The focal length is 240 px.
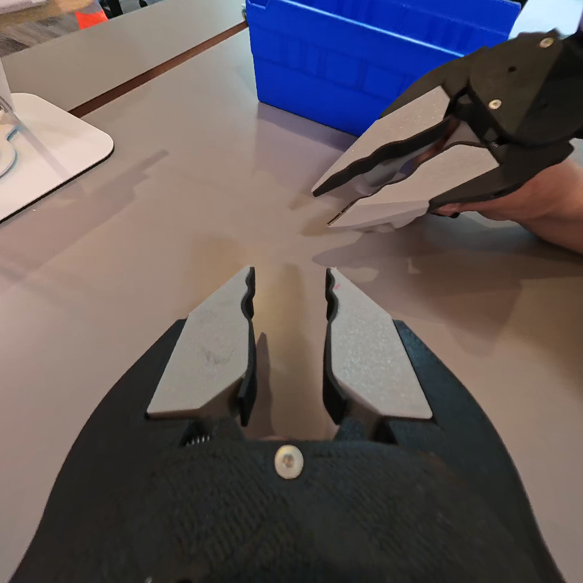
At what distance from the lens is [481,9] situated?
31.8cm

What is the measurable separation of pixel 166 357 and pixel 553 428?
268mm

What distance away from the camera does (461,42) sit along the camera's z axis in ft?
1.14

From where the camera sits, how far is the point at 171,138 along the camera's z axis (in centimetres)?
28.9

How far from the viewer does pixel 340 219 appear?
0.17 metres

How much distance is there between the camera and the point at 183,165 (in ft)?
0.89

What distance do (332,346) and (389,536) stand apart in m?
0.05

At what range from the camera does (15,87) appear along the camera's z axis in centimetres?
30.4

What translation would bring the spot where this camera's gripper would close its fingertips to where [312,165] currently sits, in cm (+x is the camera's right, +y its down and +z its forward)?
(2.5, -13.5, 13.7)

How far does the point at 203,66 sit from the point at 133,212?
29.6 cm

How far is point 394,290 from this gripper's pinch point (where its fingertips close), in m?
0.12

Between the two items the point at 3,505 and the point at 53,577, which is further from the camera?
the point at 3,505

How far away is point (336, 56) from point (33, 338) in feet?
1.23

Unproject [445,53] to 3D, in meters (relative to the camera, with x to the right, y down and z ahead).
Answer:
(0.138, -0.213, 0.219)

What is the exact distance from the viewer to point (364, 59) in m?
0.25

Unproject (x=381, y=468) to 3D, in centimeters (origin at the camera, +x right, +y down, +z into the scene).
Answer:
(1.8, 3.5, 4.9)

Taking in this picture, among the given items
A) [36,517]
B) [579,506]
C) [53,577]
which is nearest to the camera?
[53,577]

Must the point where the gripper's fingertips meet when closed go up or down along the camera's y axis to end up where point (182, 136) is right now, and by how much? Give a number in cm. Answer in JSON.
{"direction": "up", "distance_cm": 17.1}

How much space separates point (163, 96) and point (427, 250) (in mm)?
383

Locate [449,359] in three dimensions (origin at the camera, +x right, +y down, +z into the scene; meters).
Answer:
(0.128, 0.055, 0.198)

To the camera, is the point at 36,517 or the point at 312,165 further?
the point at 312,165

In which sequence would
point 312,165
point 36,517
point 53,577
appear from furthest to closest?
1. point 312,165
2. point 36,517
3. point 53,577

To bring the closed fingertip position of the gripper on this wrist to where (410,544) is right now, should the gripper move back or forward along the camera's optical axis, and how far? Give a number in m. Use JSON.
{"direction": "back", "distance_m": 0.113}

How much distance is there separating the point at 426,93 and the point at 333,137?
0.580 ft

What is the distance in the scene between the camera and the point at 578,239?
0.24 meters

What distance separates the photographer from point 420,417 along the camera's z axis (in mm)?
62

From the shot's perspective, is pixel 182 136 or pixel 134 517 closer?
pixel 134 517
